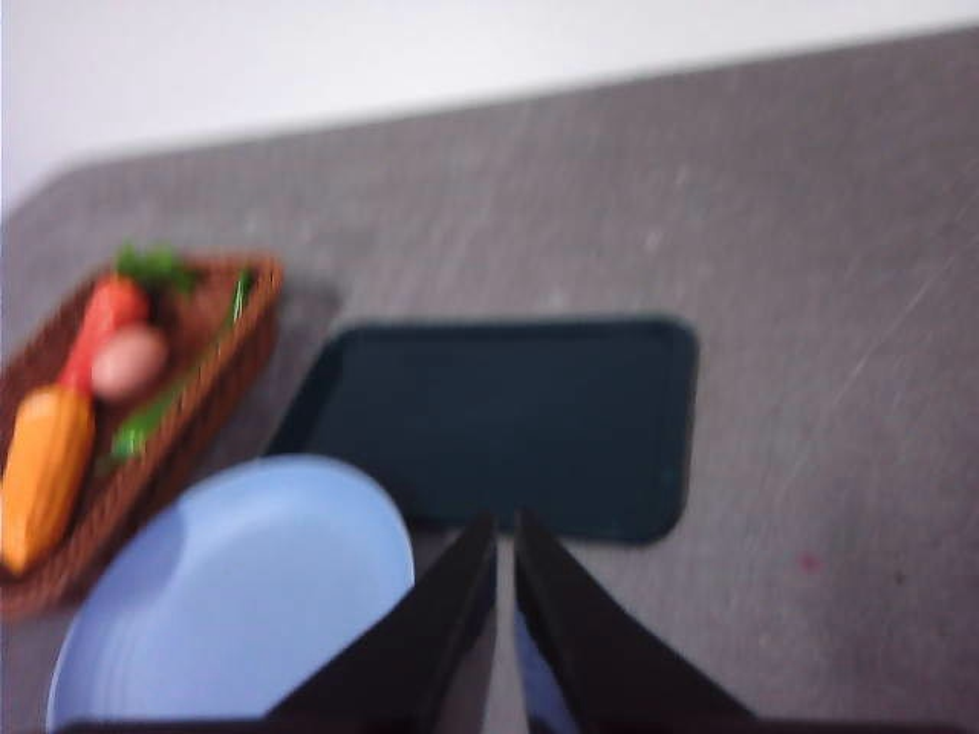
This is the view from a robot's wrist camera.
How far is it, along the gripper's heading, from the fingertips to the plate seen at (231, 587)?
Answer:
22.0 cm
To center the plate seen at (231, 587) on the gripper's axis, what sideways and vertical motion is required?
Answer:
15.5 cm to the left, 19.1 cm down
